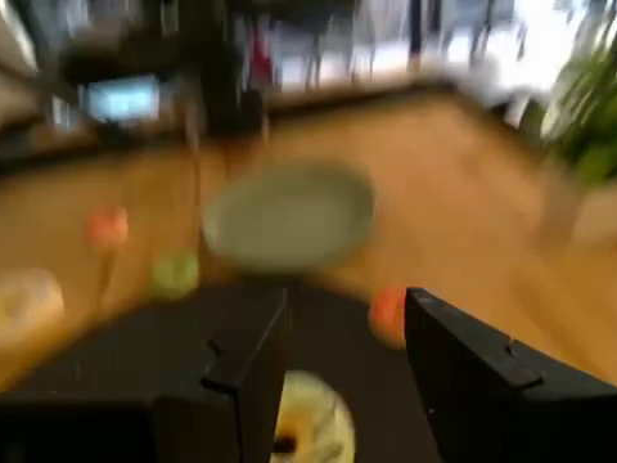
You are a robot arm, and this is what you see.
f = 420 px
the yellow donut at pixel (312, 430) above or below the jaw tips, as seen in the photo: below
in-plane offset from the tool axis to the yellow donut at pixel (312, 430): left by 1.0 cm and down by 13.4 cm
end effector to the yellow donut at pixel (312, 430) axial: 8.9 cm
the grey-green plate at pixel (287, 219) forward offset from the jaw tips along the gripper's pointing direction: 32.8 cm
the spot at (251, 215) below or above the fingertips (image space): above
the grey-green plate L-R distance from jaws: left by 3.7 cm
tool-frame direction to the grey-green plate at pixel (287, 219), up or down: down
